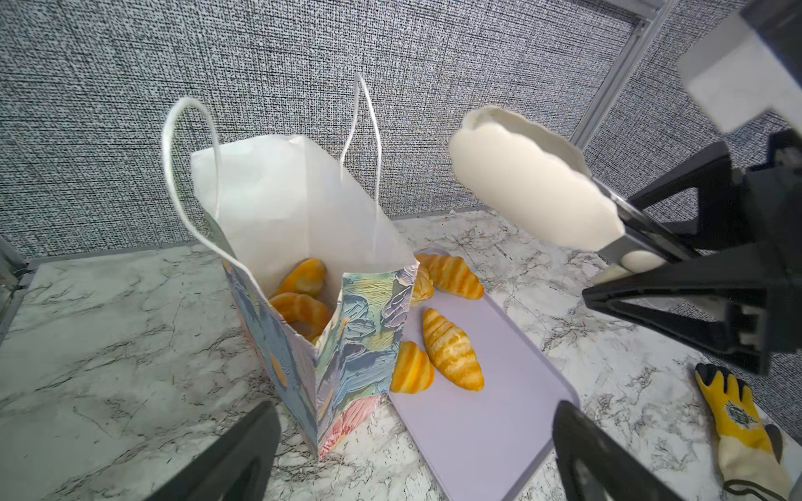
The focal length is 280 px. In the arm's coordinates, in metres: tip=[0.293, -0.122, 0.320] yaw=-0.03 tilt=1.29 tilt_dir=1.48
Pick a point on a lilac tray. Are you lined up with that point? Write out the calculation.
Lilac tray: pixel (486, 425)
Where the gripper would land if lowered vertically: below the image
Error right in the image ≈ 0.175 m
Error up in the image ≈ 0.103 m
Image right, in the arm's axes = (cos(yaw), sin(yaw)) = (cos(-0.03), sin(-0.03)) = (1.000, -0.030)
Image up, in the arm's axes = (-sin(yaw), cos(yaw)) = (0.030, 1.000)
Move = error right × image right + error up × image up = 0.175 × (1.000, -0.030) + 0.103 × (0.030, 1.000) = (0.178, 0.098) m
New position = tip + move = (0.293, -0.122) + (0.178, 0.098) = (0.471, -0.024) m
Length of the move = √(0.178² + 0.098²) = 0.203 m
Lined up (within 0.02 m)? 0.203 ≥ 0.02, so no
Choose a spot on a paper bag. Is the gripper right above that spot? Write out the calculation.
Paper bag: pixel (299, 203)
Where the gripper would land if lowered vertically: below the image
Error right in the image ≈ -0.119 m
Error up in the image ≈ 0.269 m
Image right, in the arm's axes = (cos(yaw), sin(yaw)) = (cos(-0.03), sin(-0.03)) = (1.000, -0.030)
Image up, in the arm's axes = (-sin(yaw), cos(yaw)) = (0.030, 1.000)
Move = error right × image right + error up × image up = -0.119 × (1.000, -0.030) + 0.269 × (0.030, 1.000) = (-0.111, 0.273) m
New position = tip + move = (0.293, -0.122) + (-0.111, 0.273) = (0.182, 0.151) m
Length of the move = √((-0.111)² + 0.273²) = 0.295 m
Lined up (within 0.02 m)? 0.295 ≥ 0.02, so no
